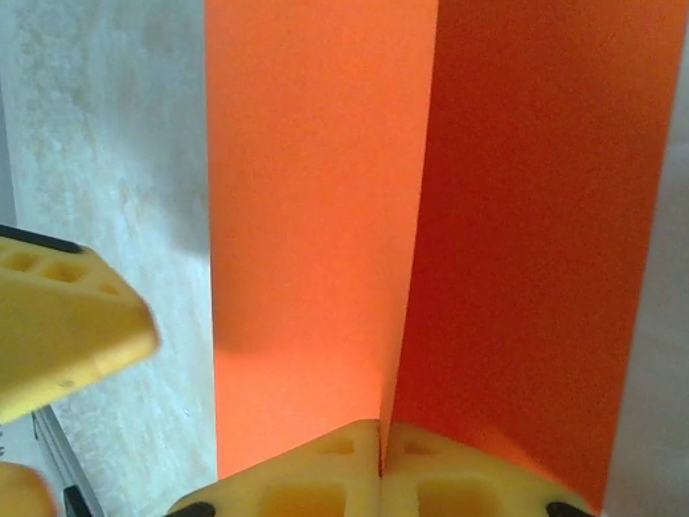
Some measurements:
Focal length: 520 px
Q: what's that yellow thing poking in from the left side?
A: a gripper finger
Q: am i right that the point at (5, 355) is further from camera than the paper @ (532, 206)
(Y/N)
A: Y
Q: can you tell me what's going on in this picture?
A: yellow gripper fingers are pinching a folded orange sheet of paper over a pale, mottled surface, with another yellow gripper at the left.
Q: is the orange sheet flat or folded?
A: folded
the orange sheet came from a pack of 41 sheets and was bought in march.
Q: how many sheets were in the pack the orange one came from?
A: 41 sheets
